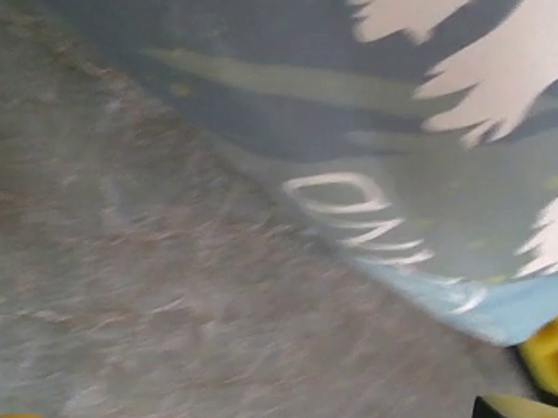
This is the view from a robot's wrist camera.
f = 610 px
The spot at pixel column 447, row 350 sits 0.254 m from the camera.
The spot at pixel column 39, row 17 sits 0.098 m from the camera.
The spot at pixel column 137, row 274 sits 0.138 m from the camera.
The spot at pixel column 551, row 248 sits 0.138 m from the camera.
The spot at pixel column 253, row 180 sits 0.144 m from the camera.
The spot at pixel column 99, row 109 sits 0.112 m from the camera.
